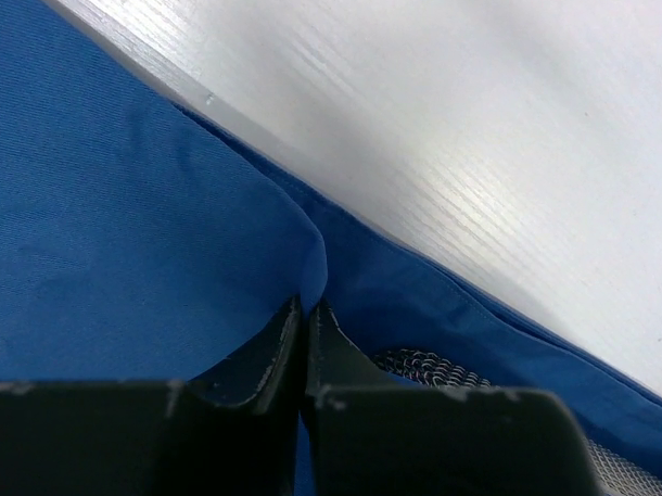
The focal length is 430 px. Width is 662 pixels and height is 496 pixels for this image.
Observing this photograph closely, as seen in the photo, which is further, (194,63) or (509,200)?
(509,200)

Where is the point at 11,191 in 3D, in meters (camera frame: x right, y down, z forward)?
(-0.104, -0.018, 0.136)

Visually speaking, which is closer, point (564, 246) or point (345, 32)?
point (345, 32)

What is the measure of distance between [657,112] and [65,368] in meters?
0.257

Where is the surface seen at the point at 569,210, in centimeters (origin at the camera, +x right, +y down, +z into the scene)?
(10.2, -1.6, 18.3)

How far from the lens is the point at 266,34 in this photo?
131mm

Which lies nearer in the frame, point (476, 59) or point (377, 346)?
point (476, 59)

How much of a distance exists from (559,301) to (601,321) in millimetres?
33

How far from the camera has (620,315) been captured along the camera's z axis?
0.219 meters

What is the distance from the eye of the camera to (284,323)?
4.38 inches

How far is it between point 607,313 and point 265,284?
0.175m

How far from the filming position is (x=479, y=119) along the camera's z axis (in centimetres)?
15.7

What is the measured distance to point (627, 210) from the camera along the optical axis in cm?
18.9

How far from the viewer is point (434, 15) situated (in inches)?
5.45

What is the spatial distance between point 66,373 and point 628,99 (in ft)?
0.810

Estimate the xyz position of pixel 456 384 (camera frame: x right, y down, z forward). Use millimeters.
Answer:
(54, 59, 184)

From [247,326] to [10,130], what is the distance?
0.335ft

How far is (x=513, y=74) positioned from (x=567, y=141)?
0.038 meters

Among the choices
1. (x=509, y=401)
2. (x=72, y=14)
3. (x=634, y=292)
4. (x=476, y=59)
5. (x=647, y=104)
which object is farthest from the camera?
(x=634, y=292)

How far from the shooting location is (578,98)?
0.528ft

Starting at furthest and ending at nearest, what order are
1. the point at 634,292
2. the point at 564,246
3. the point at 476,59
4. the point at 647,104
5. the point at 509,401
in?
the point at 634,292 → the point at 564,246 → the point at 647,104 → the point at 476,59 → the point at 509,401

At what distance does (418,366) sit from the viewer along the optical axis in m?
0.185

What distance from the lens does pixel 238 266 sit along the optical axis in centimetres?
15.9
